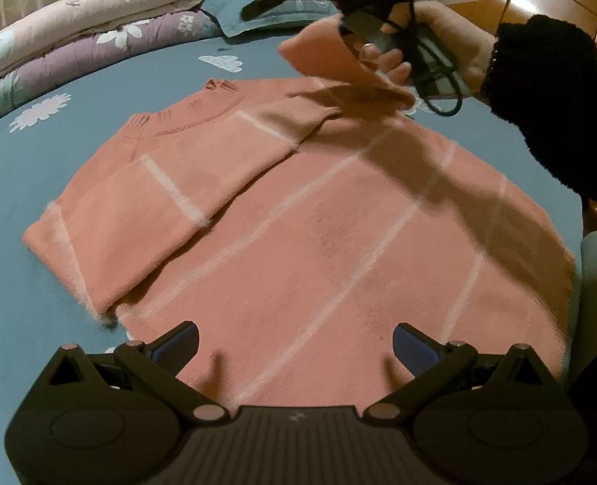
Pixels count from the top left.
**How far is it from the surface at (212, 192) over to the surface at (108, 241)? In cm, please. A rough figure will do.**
10

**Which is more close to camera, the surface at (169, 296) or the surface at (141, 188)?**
surface at (169, 296)

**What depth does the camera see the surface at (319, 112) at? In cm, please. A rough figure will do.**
37

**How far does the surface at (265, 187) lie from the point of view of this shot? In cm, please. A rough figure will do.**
28

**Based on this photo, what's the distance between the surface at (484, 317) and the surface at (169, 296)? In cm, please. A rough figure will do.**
26

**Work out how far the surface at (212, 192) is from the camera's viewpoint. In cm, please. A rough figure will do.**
26

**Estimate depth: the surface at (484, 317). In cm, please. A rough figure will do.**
22

